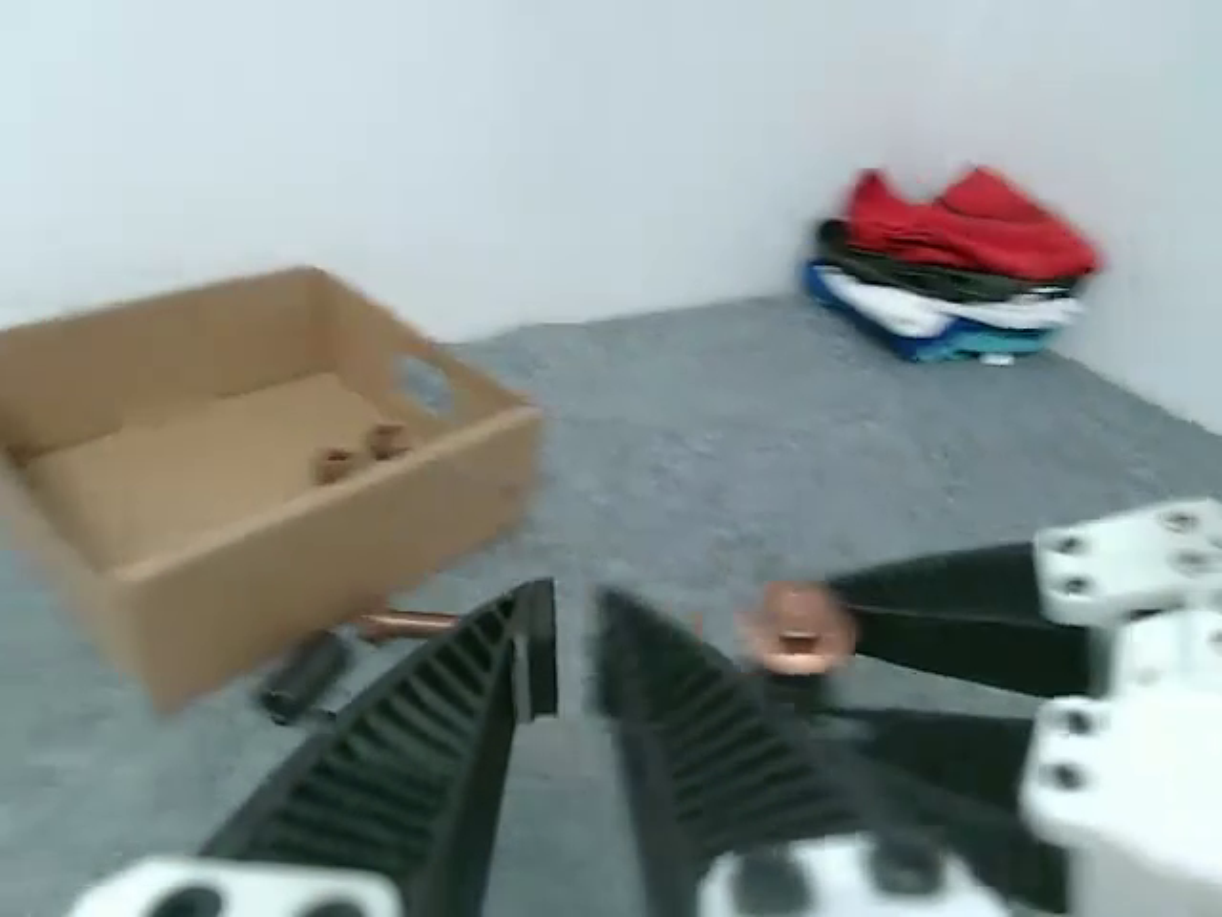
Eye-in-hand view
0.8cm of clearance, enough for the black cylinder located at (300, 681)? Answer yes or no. no
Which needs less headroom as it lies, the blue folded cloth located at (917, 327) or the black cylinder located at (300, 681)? The black cylinder is less tall.
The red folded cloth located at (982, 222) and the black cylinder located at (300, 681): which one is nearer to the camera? Pretty sure it's the black cylinder.
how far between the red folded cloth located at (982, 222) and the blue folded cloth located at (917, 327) My estimate is 12.2cm.
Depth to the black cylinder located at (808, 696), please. 17.4cm, roughly.
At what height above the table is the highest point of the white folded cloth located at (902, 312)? It reaches 4.7cm.
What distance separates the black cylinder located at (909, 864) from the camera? It's roughly 7.2cm from the lens.
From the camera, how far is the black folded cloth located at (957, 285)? Roughly 64.4cm from the viewpoint.
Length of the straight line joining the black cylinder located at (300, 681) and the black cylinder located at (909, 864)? About 28.4cm.
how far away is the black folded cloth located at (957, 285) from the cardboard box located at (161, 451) About 54.2cm.
